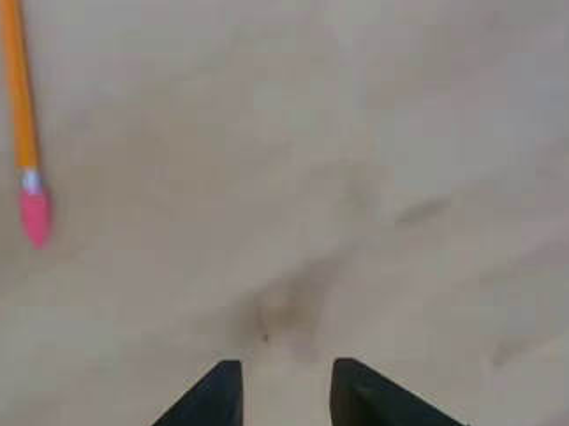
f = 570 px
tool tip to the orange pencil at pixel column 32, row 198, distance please Approx. 6.1 inches.
